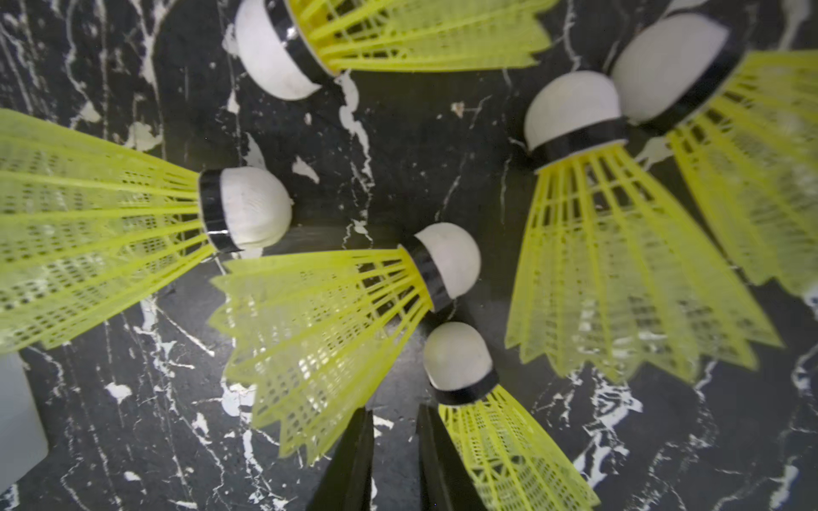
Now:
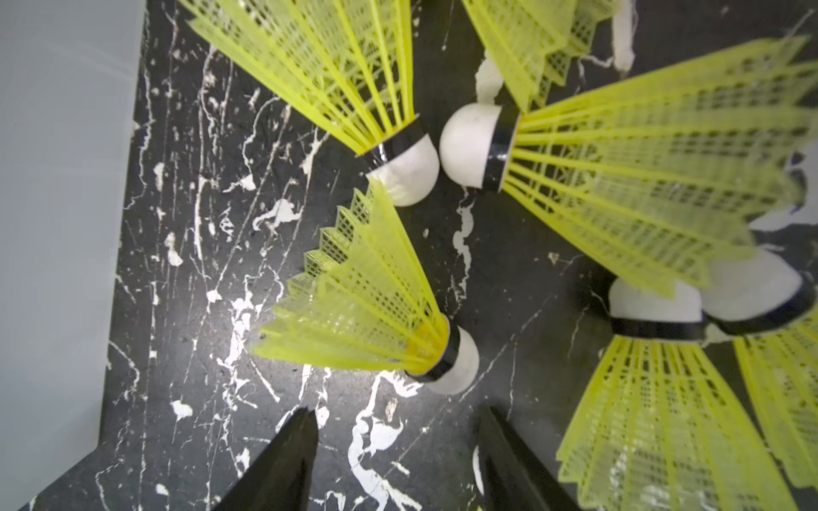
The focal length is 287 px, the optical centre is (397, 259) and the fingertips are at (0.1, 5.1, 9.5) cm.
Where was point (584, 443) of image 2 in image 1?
[539, 310]
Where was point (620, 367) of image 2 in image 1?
[546, 205]
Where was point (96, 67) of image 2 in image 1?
out of view
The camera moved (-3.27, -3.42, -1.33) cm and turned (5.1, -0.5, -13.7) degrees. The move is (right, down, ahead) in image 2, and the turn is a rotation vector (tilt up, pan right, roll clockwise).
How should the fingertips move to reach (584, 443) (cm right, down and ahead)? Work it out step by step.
Match in image 1: (539, 310)
Lens distortion: small, but non-square pixels can throw off triangulation
Depth by eye ≈ 10.9 cm
Right of the camera ≈ 7.2 cm
Down from the camera ≈ 6.6 cm
Offset = (right, down, depth) - fingertips = (7.2, 6.6, 10.9) - (0.1, 5.1, 9.5) = (7.1, 1.5, 1.4) cm
Would closing now pinch that exact spot? no
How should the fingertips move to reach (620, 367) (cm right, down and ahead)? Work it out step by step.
Match in image 1: (546, 205)
Lens distortion: small, but non-square pixels can throw off triangulation
Depth by eye ≈ 10.7 cm
Right of the camera ≈ 8.4 cm
Down from the camera ≈ 3.8 cm
Offset = (right, down, depth) - fingertips = (8.4, 3.8, 10.7) - (0.1, 5.1, 9.5) = (8.3, -1.3, 1.2) cm
Would closing now pinch that exact spot? no
